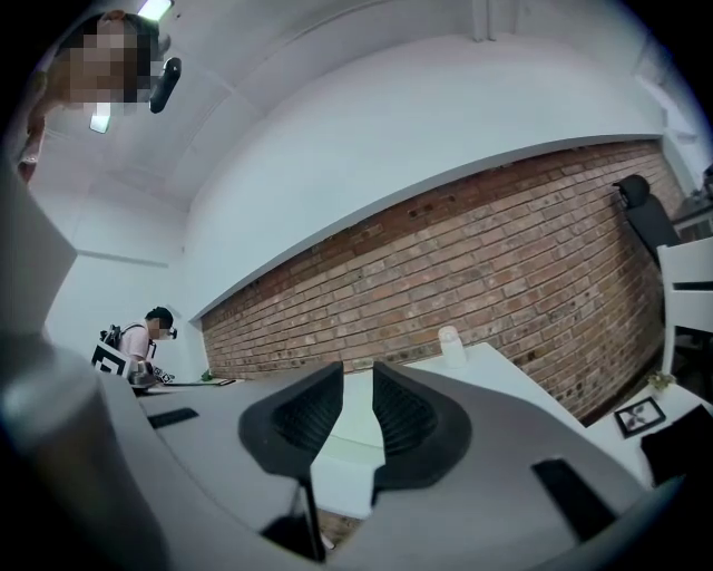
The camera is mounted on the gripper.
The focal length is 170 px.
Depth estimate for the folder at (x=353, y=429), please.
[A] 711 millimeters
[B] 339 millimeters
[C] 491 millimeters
[B]
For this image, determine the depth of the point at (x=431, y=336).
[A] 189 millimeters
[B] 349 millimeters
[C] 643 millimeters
[C]
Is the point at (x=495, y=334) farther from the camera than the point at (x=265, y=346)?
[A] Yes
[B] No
[B]
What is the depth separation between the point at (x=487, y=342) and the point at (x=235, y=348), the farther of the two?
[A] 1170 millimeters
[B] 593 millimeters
[B]
